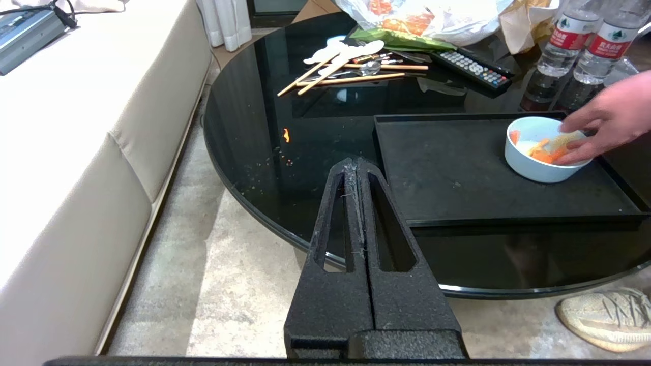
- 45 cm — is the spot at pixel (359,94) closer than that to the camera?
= No
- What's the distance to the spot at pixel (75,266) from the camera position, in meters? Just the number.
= 0.582
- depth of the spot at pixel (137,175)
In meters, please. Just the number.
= 0.786
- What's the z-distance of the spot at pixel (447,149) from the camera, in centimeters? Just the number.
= 55.0
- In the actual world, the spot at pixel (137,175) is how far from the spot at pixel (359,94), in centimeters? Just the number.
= 55.2
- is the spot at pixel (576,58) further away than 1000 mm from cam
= No
